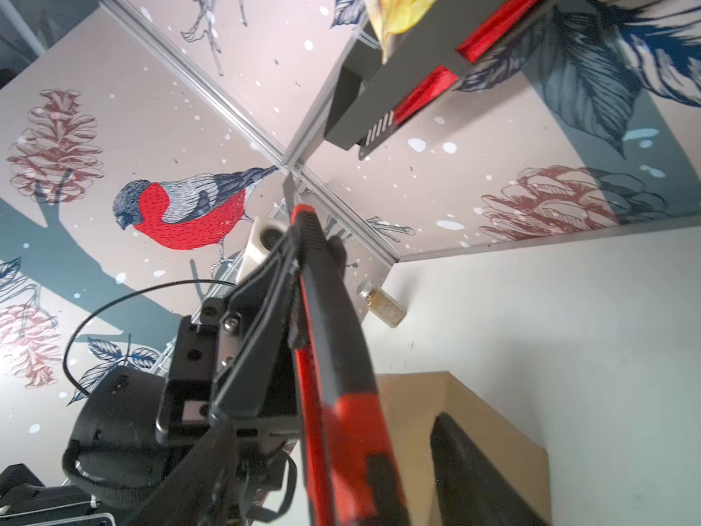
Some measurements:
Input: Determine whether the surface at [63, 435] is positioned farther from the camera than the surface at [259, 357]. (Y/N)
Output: Y
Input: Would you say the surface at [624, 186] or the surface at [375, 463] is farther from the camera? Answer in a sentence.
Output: Seen from the camera, of the surface at [624, 186] and the surface at [375, 463] the further one is the surface at [624, 186].
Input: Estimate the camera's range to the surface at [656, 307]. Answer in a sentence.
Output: From the lens, the surface at [656, 307] is about 34.0 cm away.
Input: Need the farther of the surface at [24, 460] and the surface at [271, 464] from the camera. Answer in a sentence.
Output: Seen from the camera, of the surface at [24, 460] and the surface at [271, 464] the further one is the surface at [24, 460].
